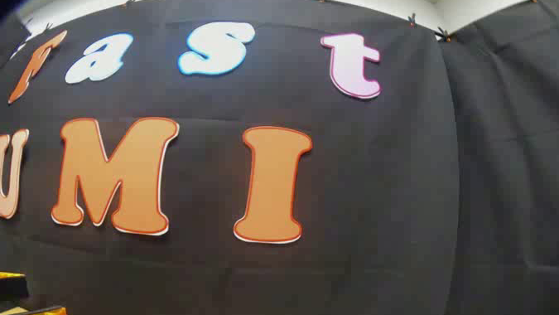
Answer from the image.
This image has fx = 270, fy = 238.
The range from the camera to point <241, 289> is 58 centimetres.
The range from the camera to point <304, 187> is 64 centimetres.
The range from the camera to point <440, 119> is 70 centimetres.
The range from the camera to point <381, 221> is 67 centimetres.
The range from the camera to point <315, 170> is 66 centimetres.
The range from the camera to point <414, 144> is 71 centimetres.
